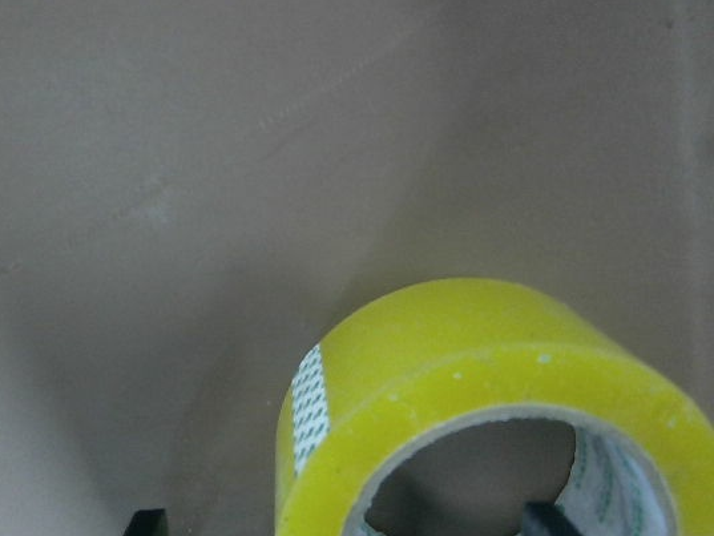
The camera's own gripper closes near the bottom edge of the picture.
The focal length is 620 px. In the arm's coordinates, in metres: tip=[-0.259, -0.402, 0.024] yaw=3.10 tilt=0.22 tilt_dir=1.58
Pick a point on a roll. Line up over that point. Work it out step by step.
Roll: pixel (438, 359)
Where the gripper would land: (339, 526)
Gap right in the picture ≈ 0.018 m
Gap up in the picture ≈ 0.054 m
Picture right, in the arm's axes = (cos(yaw), sin(yaw)) = (cos(3.10), sin(3.10)) = (-0.999, 0.042)
Picture up, in the arm's axes = (-sin(yaw), cos(yaw)) = (-0.042, -0.999)
Move = gap right * picture right + gap up * picture up = 0.018 * (-0.999, 0.042) + 0.054 * (-0.042, -0.999) = (-0.020, -0.053) m
Goal = tip + move = (-0.259, -0.402) + (-0.020, -0.053) = (-0.279, -0.455) m
Distance to move = sqrt((-0.020)^2 + (-0.053)^2) = 0.057 m
Lined up before the move (within 0.02 m)? 0.057 >= 0.02, so no
